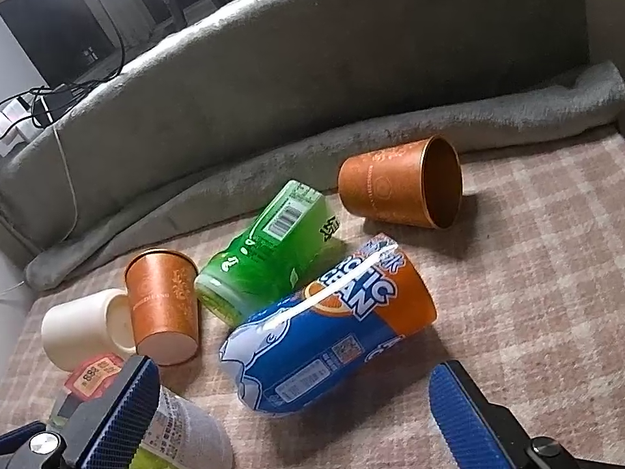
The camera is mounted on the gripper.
Which is nearer in depth, the green plastic bottle or the blue-and-orange can?
(A) the green plastic bottle (B) the blue-and-orange can
B
Any idea how wide the blue-and-orange can is?
(A) 0.10 m (B) 0.06 m (C) 0.03 m
B
Work out how long the blue-and-orange can is.
(A) 0.07 m (B) 0.12 m
B
Give me the depth of the white cylindrical container.
(A) 0.05 m (B) 0.18 m (C) 0.10 m (D) 0.33 m
D
